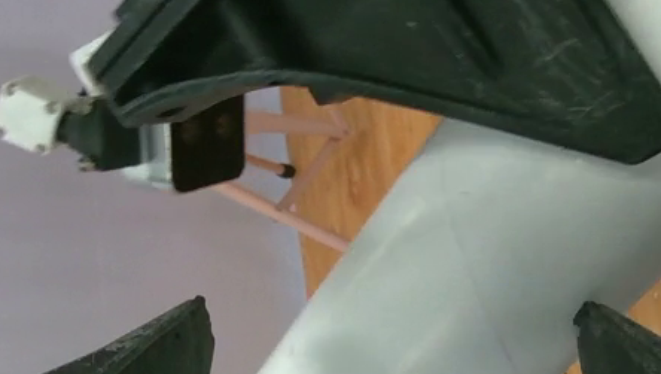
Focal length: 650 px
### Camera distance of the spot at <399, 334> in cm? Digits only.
15.1

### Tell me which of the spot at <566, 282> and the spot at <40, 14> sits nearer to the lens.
spot at <566, 282>

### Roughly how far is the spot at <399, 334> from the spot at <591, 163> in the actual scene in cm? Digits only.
6.0

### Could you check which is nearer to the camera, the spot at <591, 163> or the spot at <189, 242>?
spot at <591, 163>

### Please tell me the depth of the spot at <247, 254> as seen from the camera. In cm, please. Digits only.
83.1

